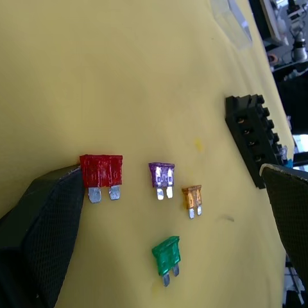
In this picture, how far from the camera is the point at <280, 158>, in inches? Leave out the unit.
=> 10.0
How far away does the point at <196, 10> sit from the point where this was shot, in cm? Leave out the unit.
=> 26.6
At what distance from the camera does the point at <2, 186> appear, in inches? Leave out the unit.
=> 3.0
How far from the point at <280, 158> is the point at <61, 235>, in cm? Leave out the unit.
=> 23.9
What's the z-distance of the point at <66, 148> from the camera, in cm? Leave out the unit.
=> 9.6
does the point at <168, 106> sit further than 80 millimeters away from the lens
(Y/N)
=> Y
